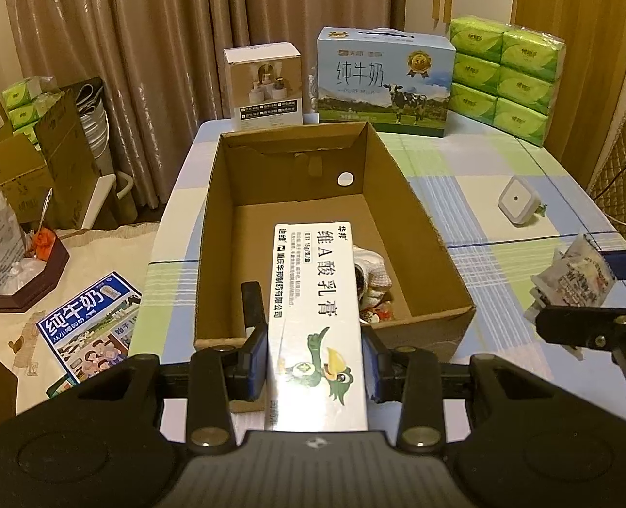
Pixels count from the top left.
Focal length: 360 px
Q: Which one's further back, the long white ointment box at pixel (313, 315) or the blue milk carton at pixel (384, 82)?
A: My answer is the blue milk carton.
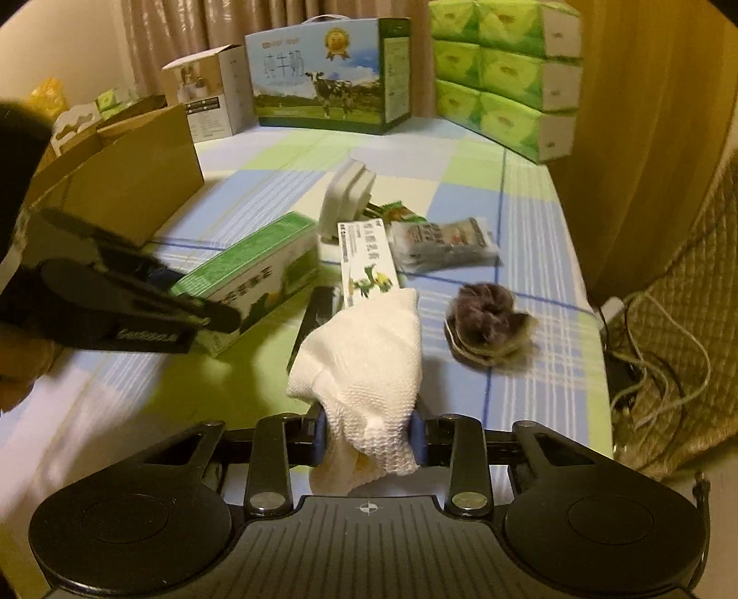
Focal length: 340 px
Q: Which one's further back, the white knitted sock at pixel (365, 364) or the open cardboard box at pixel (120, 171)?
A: My answer is the open cardboard box.
